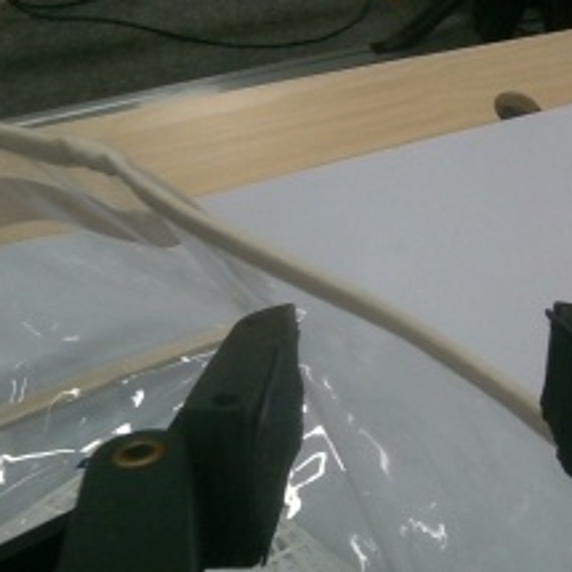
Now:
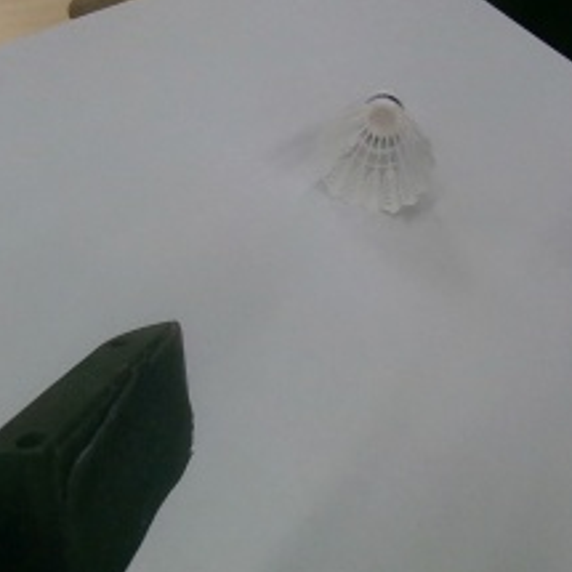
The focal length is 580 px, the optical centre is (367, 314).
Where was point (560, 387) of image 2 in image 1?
out of view
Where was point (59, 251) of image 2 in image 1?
[495, 288]
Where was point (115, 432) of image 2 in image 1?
on the gripper
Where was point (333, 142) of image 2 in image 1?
out of view
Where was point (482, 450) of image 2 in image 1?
out of view
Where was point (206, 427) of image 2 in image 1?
hidden
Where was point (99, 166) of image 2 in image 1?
[521, 235]
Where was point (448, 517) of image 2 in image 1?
out of view
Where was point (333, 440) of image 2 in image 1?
out of view
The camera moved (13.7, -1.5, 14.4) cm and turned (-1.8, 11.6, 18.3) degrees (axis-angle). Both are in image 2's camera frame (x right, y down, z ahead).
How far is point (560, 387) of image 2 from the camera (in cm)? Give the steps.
In image 1: out of view, so can't triangulate
Depth ≈ 30.3 cm
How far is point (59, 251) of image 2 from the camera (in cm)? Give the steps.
In image 1: (495, 288)
Lens distortion: small
With the camera's turn undone = (495, 288) rotated by (1.8, -11.6, -18.3) degrees = (361, 251)
Parallax in x = 361 - 59 = 302 px
Pixels from centre = 361 - 367 = -6 px
Depth = (focal length × move right - pixels from centre × move ahead) / parallax = (580 × 13.7 - (-6) × 14.4) / 302 = (7946 - (-86.4)) / 302 = 8032.4 / 302 = 26.6 cm
